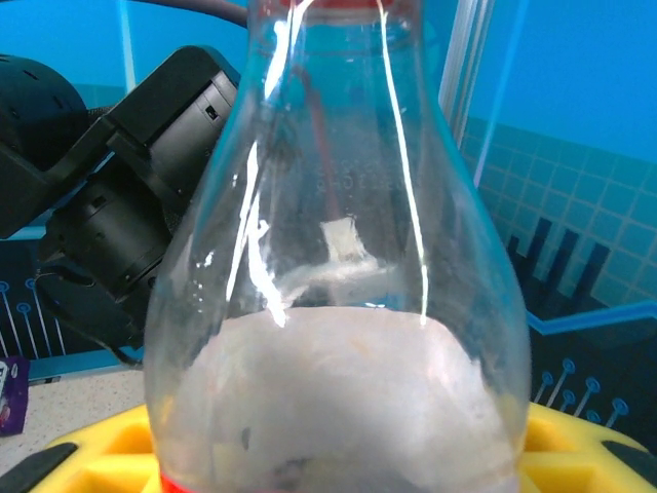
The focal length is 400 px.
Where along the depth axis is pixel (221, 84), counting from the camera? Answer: 6.6 inches
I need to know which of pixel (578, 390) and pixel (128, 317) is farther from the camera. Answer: Pixel (578, 390)
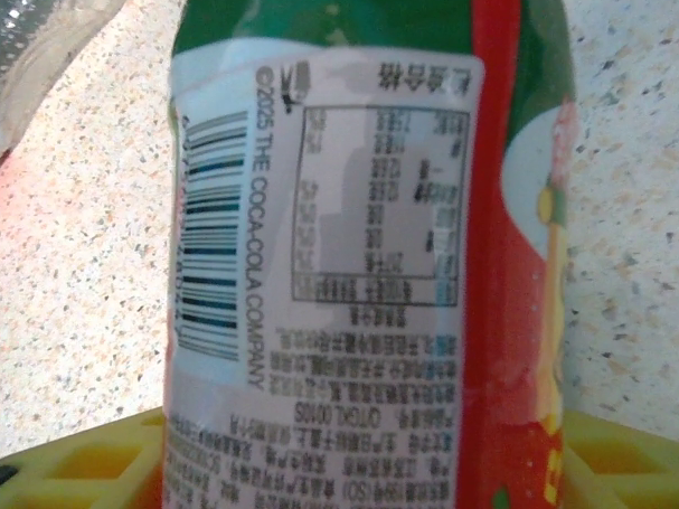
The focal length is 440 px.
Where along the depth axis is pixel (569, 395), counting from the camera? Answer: 3.8 inches
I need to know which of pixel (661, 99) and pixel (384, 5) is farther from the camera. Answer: Pixel (661, 99)
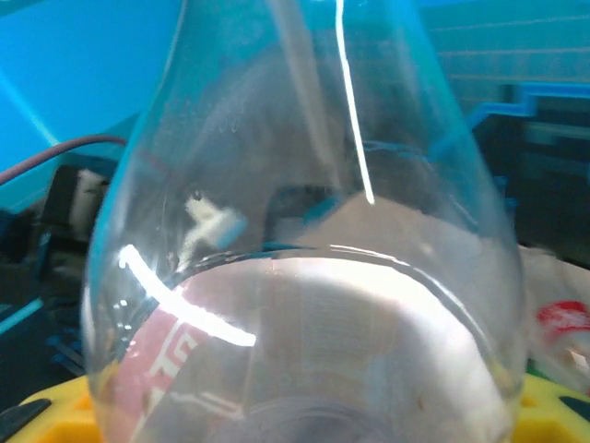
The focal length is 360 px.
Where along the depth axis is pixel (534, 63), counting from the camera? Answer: 18.1 inches
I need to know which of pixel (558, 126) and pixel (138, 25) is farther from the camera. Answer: Pixel (138, 25)
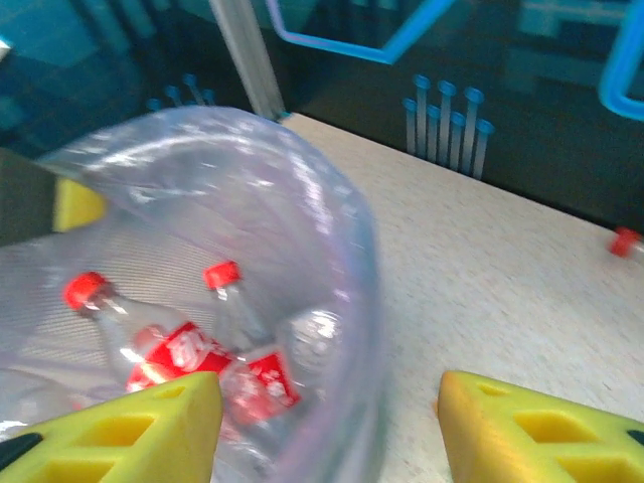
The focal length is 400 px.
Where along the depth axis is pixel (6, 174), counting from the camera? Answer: 8.6 inches
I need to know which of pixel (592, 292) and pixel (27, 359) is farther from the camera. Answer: Pixel (592, 292)
